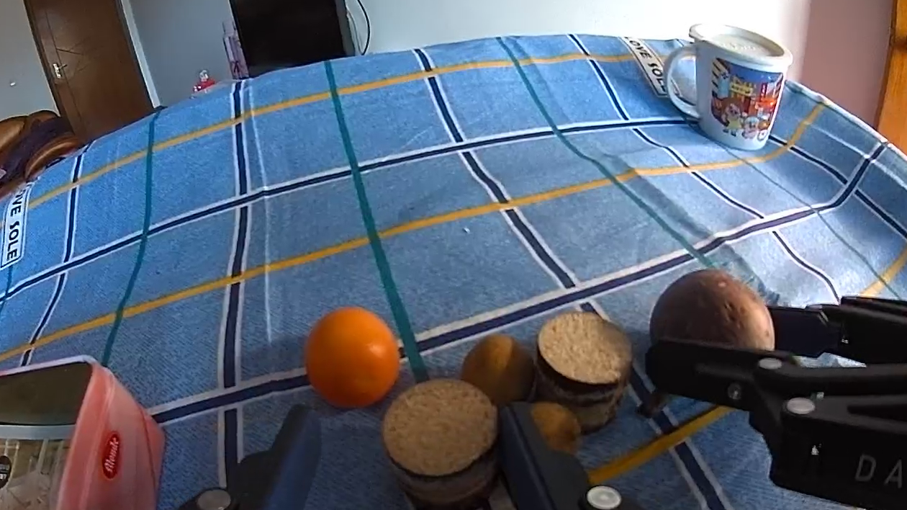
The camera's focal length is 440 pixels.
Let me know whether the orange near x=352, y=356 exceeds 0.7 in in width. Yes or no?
yes
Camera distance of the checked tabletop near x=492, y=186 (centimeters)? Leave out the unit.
25.6
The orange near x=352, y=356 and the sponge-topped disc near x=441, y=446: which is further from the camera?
orange
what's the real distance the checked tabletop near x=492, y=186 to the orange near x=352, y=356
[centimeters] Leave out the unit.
15.7
